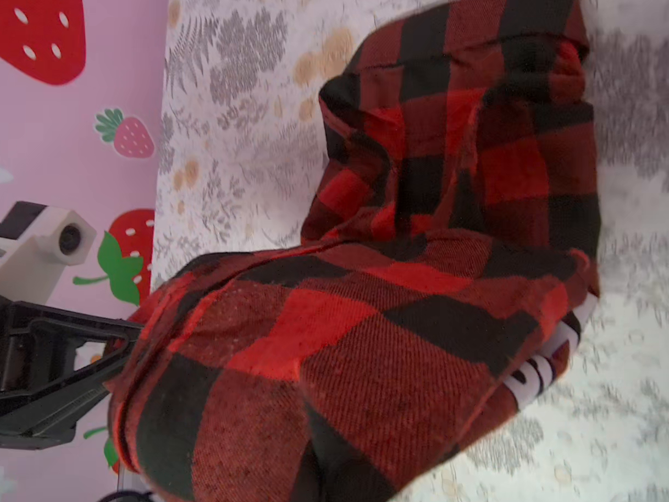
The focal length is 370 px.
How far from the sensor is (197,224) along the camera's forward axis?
1.707ft

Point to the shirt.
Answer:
(386,328)

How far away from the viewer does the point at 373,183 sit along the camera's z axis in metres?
0.293

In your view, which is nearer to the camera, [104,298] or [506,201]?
[506,201]

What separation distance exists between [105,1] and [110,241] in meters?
0.352

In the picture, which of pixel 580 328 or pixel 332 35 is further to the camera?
pixel 332 35

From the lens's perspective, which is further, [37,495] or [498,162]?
[37,495]

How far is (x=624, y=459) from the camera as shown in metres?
0.206

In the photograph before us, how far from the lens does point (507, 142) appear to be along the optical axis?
0.221 meters

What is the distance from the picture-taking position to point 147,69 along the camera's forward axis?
0.631 m

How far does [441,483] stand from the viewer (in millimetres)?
278

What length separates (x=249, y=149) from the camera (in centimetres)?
43.9

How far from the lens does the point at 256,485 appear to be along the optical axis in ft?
0.302

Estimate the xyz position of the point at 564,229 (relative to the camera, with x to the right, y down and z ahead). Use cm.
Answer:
(13.0, -1.2, 20.9)

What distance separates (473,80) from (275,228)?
242 mm

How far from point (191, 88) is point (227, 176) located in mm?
159

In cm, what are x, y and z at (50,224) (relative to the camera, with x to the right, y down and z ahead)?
(-15.0, -1.3, 19.6)

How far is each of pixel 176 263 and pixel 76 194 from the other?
0.196 meters
